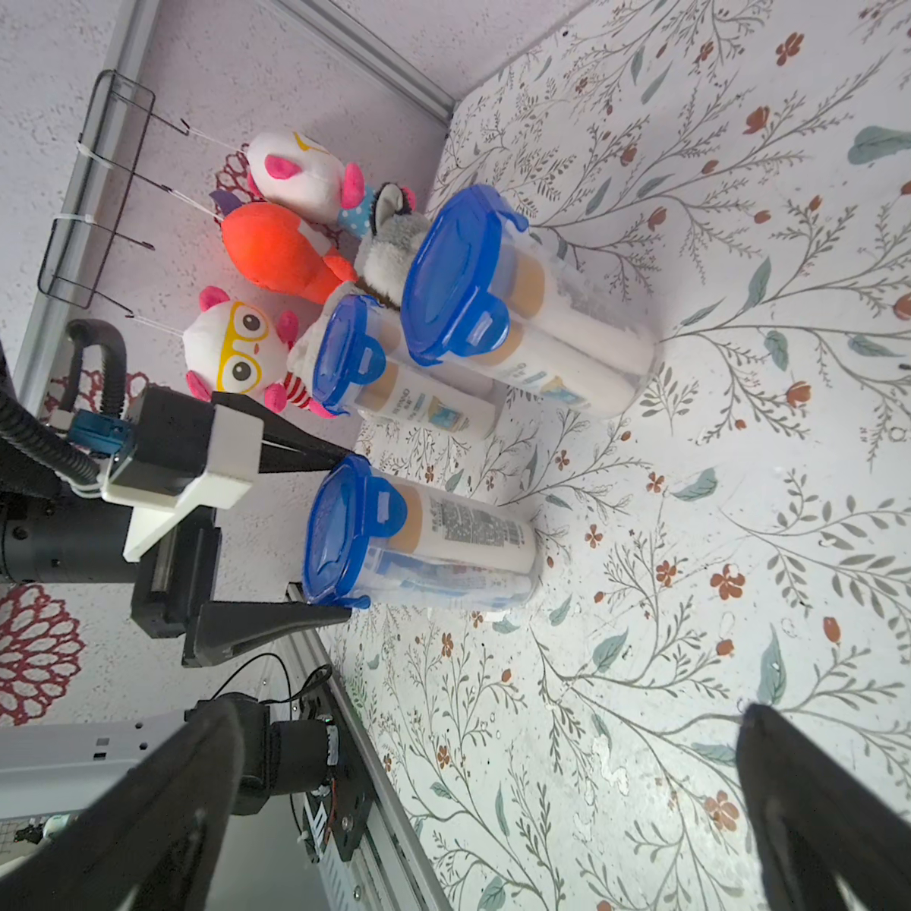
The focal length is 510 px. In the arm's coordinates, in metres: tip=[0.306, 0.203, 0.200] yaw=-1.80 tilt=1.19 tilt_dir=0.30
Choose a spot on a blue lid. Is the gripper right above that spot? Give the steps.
Blue lid: at (452, 314)
Going straight down, the gripper lands at: (877, 732)
Offset right in the picture ≈ -0.080 m
Offset up in the picture ≈ 0.167 m
Picture right, in the arm's axes = (cos(yaw), sin(yaw)) = (cos(-1.80), sin(-1.80)) = (-0.227, -0.974)
Picture up, in the arm's axes = (-sin(yaw), cos(yaw)) = (0.974, -0.227)
Move = offset right · picture right + offset up · picture up = -0.080 · (-0.227, -0.974) + 0.167 · (0.974, -0.227) = (0.181, 0.040) m
Goal = tip + move = (0.306, 0.203) + (0.181, 0.040) = (0.487, 0.243) m
Length of the move = √(0.181² + 0.040²) = 0.185 m
Lined up (within 0.02 m)? 0.185 ≥ 0.02, so no
